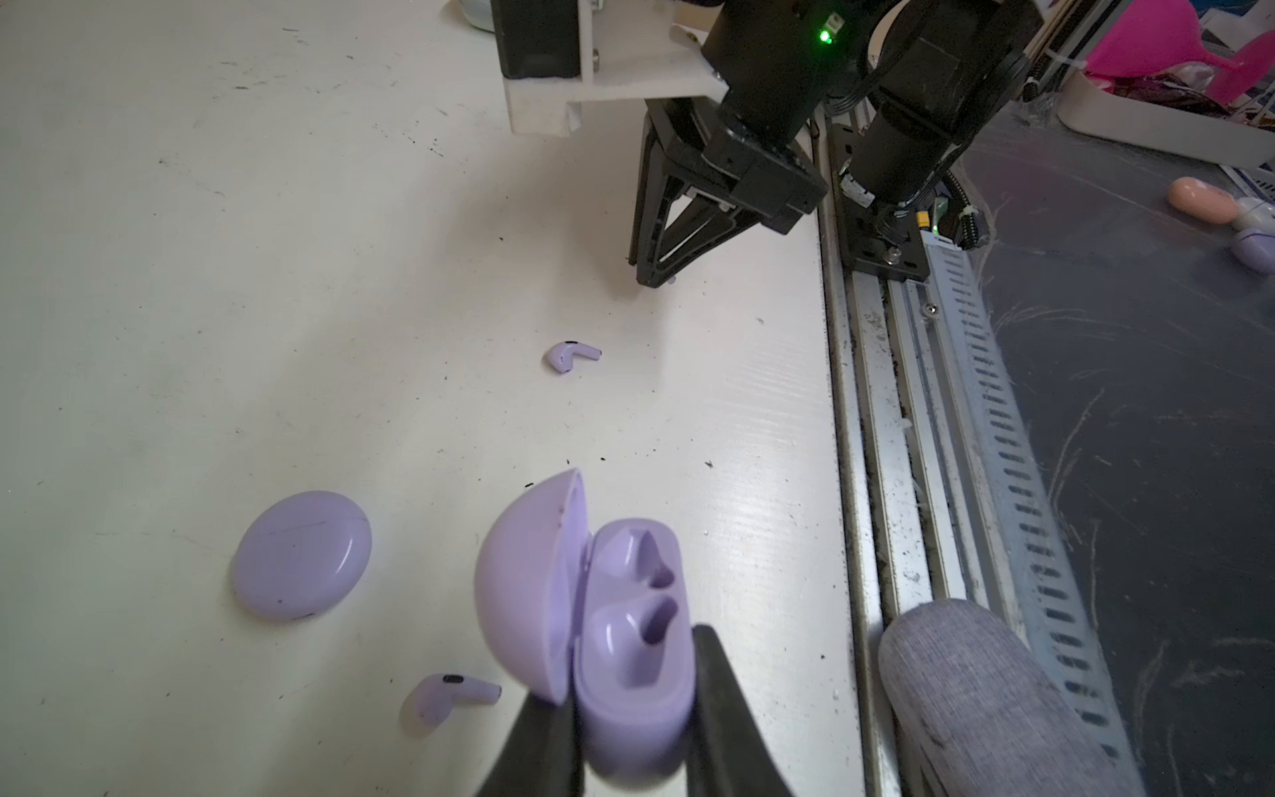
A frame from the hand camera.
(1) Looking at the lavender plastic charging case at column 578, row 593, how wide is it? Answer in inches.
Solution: 1.8 in
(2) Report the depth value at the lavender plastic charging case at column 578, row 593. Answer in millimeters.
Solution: 85 mm
